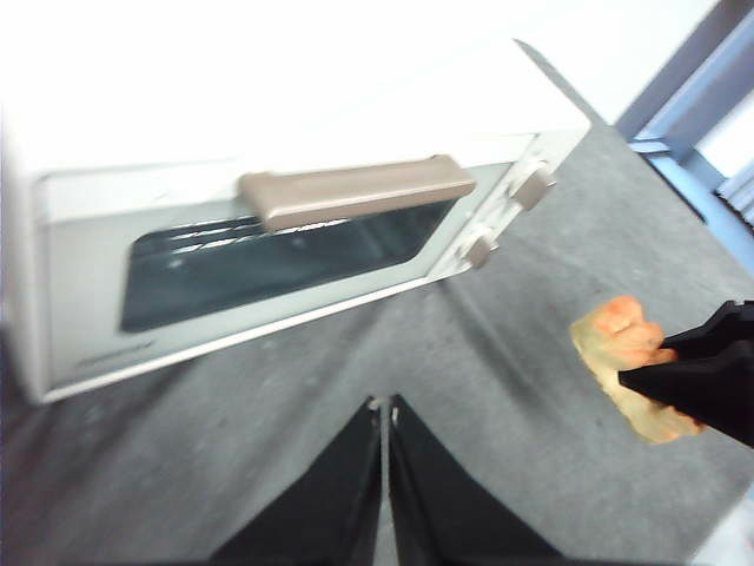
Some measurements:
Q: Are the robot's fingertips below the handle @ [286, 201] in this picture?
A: Yes.
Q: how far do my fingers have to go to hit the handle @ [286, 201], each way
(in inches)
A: Head 2 in left, 1 in up and 4 in forward.
